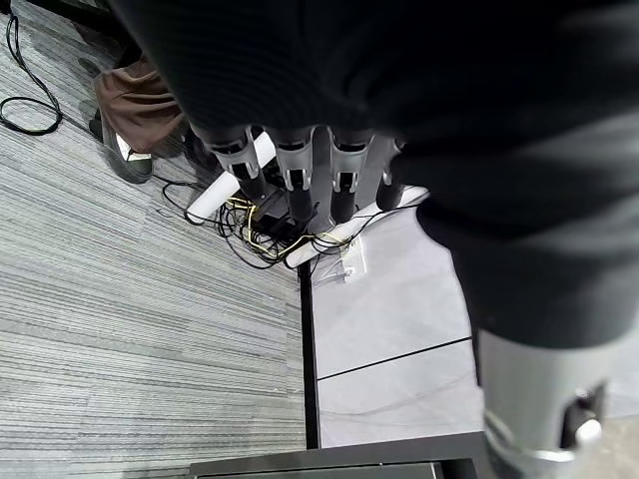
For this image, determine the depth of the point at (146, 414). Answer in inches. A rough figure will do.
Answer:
The depth is 21 in.
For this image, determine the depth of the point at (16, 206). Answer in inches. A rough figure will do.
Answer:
The depth is 20 in.
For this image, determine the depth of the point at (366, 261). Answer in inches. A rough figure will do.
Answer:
The depth is 34 in.
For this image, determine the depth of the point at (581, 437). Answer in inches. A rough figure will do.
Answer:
The depth is 3 in.
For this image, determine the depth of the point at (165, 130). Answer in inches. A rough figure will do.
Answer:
The depth is 26 in.
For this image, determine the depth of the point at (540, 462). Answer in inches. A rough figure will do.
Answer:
The depth is 4 in.
